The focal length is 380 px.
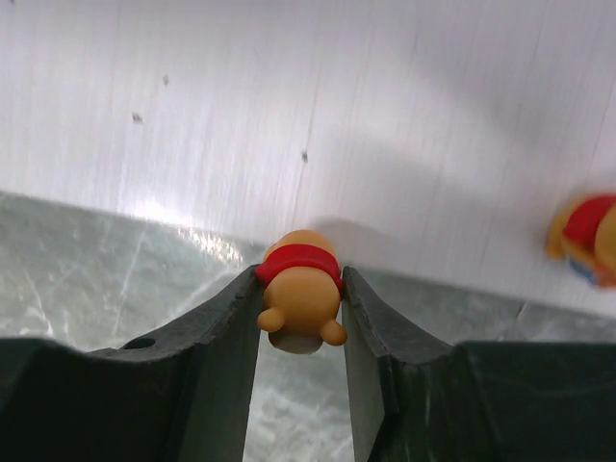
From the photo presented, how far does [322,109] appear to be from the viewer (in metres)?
0.15

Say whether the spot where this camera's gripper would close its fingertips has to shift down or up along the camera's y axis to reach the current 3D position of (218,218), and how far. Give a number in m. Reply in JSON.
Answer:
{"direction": "up", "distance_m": 0.023}

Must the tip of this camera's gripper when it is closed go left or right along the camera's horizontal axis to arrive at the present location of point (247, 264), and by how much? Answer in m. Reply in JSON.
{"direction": "left", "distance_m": 0.036}

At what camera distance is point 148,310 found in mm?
242

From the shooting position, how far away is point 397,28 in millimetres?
148

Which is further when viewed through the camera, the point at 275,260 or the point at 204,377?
the point at 275,260

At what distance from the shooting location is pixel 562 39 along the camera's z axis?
0.469 feet

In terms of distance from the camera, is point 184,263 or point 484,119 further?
point 184,263

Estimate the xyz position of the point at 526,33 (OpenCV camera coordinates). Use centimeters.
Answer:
(8.1, -7.5, 14.4)

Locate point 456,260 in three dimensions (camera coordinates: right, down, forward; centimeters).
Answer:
(5.9, 1.3, 15.6)

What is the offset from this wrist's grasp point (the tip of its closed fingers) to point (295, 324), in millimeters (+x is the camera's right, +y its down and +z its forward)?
(-1, 11, -34)

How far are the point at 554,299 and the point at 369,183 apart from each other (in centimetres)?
9.0

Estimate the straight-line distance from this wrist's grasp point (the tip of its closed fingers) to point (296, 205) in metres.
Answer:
0.03

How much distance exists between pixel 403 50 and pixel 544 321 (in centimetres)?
17.5

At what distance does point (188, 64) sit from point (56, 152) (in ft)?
0.24

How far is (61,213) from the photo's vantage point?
0.786ft

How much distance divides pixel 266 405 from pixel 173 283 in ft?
0.32

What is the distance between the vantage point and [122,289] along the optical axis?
0.24 m

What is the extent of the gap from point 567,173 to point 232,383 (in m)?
0.14

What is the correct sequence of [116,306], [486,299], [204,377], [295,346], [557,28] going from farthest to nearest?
[116,306] > [486,299] > [557,28] > [295,346] > [204,377]

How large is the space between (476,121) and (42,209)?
25.7 cm

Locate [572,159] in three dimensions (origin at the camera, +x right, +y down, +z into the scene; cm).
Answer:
(10.1, -2.7, 14.8)

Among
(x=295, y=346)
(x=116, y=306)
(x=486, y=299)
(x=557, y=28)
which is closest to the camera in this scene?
(x=295, y=346)

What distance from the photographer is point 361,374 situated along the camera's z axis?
82 mm

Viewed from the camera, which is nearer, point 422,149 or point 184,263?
point 422,149

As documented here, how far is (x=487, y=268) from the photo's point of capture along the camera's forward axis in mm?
156

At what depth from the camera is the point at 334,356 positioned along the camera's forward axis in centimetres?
23.4
